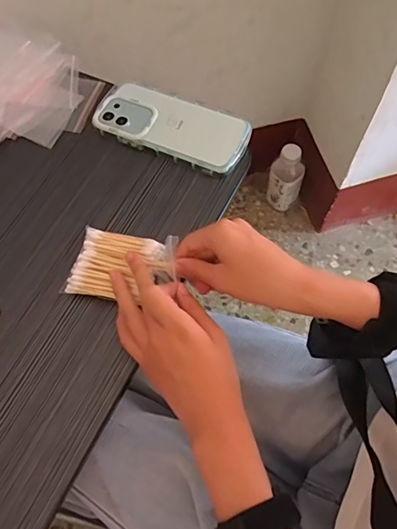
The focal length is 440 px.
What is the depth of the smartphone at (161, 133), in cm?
49.4
